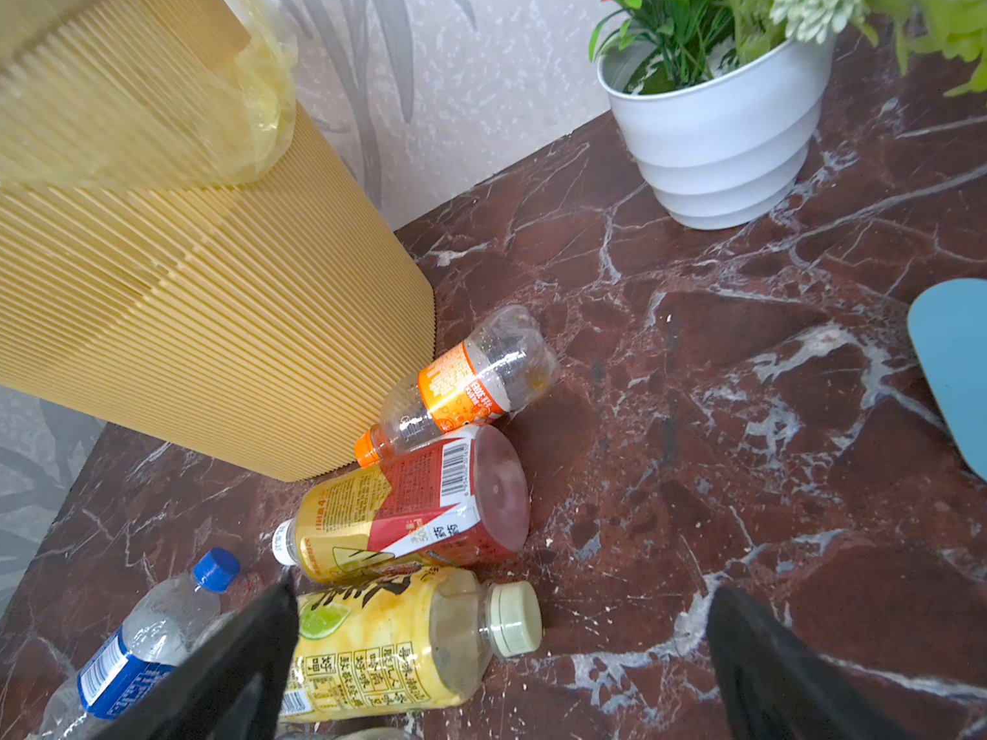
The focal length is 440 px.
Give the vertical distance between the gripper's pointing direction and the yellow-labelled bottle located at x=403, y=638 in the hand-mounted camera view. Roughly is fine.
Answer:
125 millimetres down
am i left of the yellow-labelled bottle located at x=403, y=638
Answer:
no
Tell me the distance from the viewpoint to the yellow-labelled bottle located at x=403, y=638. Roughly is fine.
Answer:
roughly 214 millimetres
